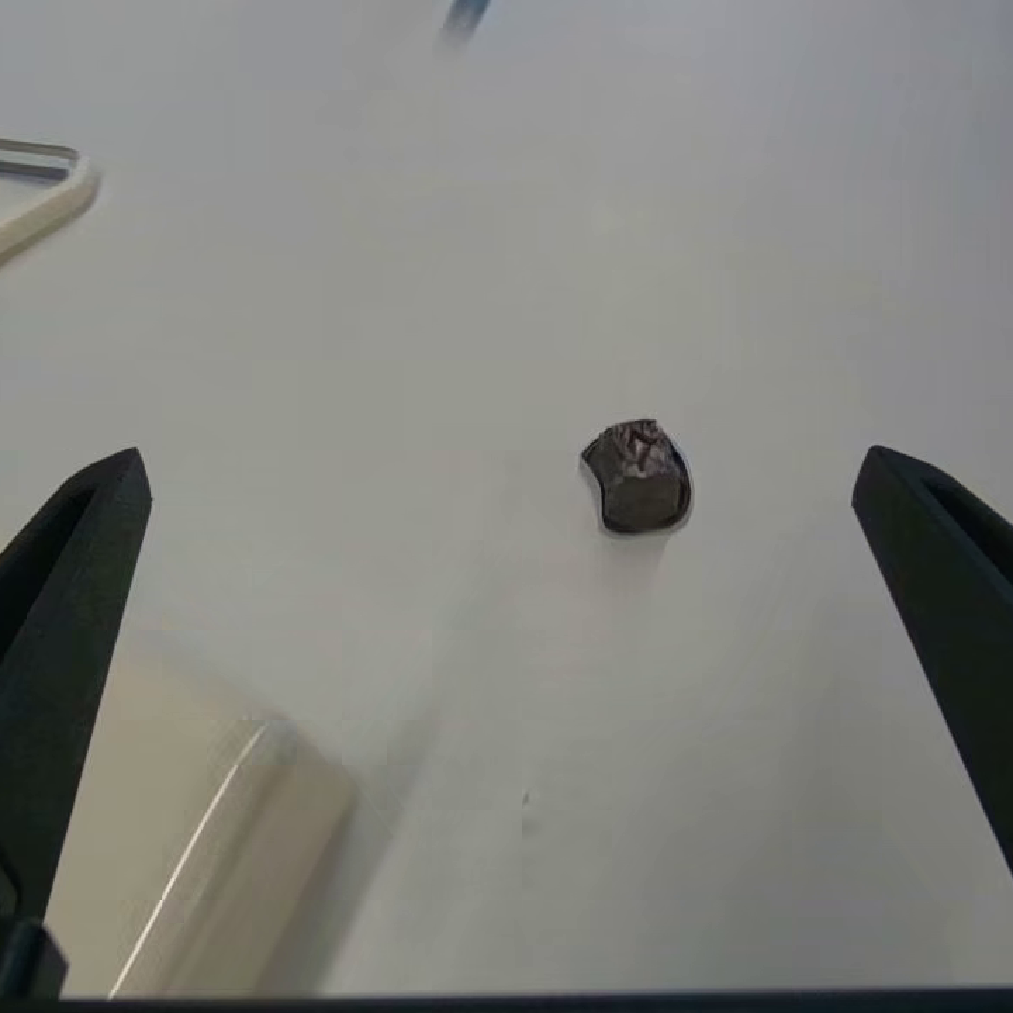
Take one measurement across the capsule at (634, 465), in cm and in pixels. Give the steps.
Actual size ~ 3.5 cm
Edges: (622, 422), (654, 533)
Size in the image = sqrt((654 - 622)**2 + (533 - 422)**2) = 116 px
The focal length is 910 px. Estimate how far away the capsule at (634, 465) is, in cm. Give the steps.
Distance = focal length * actual size / size in the image = 910 * 3.5 / 116 = 27.5 cm
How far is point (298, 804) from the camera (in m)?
0.22
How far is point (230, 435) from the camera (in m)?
0.30
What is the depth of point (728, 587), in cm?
26.2
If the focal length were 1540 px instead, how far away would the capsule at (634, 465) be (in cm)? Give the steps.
Distance = focal length * actual size / size in the image = 1540 * 3.5 / 116 = 46.5 cm
